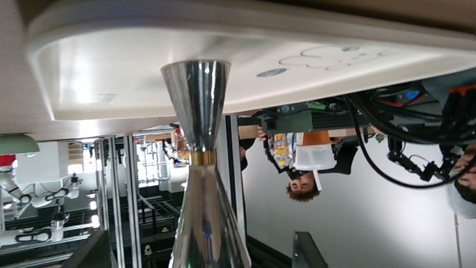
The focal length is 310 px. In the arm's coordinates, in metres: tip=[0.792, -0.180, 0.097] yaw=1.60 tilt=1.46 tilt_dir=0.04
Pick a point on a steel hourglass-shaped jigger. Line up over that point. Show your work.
Steel hourglass-shaped jigger: pixel (202, 169)
Spot straight below the gripper: (200, 240)
Error right in the image ≈ 0.004 m
Error up in the image ≈ -0.009 m, after correcting for the viewing angle (in raw pixels, the point is above the landing spot)
Image right, in the arm's axes = (cos(yaw), sin(yaw)) = (cos(1.60), sin(1.60)) = (-0.029, 1.000)
Image up, in the arm's axes = (-sin(yaw), cos(yaw)) = (-1.000, -0.029)
Move = error right × image right + error up × image up = 0.004 × (-0.029, 1.000) + (-0.009) × (-1.000, -0.029) = (0.009, 0.004) m
Goal = tip + move = (0.792, -0.180) + (0.009, 0.004) = (0.801, -0.176) m
Length of the move = √(0.009² + 0.004²) = 0.010 m
Lined up before moving (within 0.02 m)? 0.010 < 0.02, so yes
